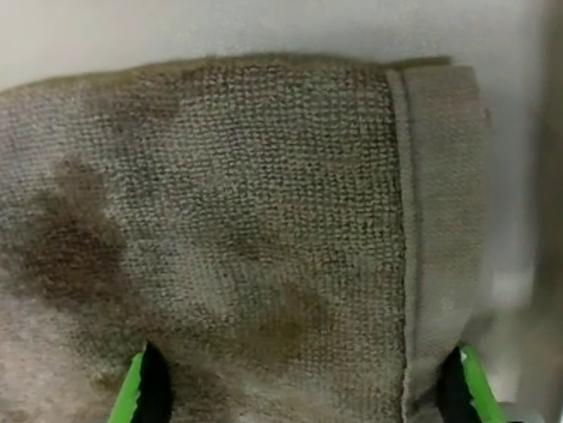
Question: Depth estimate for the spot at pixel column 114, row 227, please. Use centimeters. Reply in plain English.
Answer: About 12.2 centimetres from the camera.

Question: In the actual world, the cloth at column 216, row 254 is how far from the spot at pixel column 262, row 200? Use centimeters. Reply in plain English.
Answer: Roughly 1.9 centimetres in a straight line.

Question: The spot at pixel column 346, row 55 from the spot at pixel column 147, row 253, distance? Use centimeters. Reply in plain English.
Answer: Close to 6.7 centimetres.

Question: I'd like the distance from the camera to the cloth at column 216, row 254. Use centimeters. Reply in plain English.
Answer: 12.4 centimetres, roughly.

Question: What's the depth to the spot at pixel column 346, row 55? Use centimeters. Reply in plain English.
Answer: About 11.4 centimetres from the camera.

